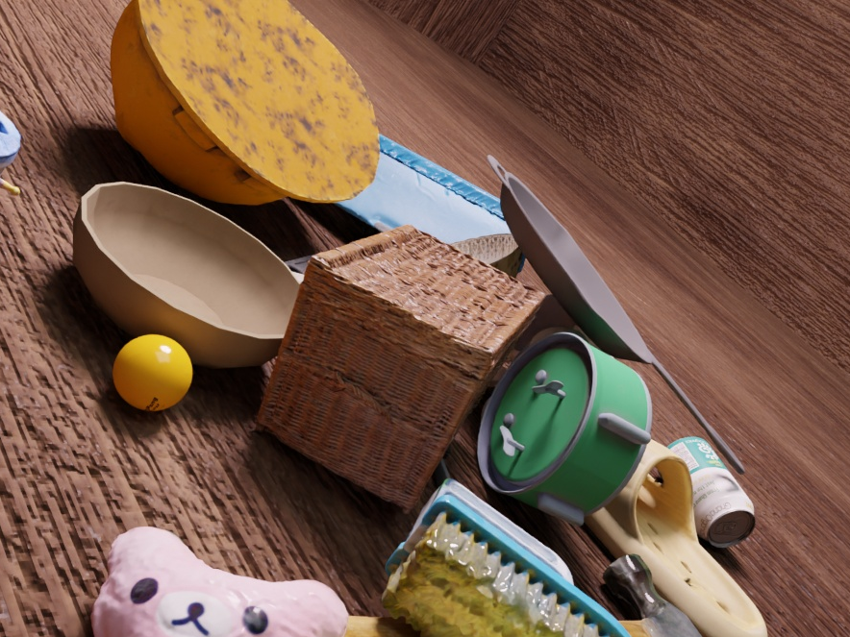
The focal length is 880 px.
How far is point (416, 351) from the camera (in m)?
0.508
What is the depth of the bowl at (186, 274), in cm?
54.4
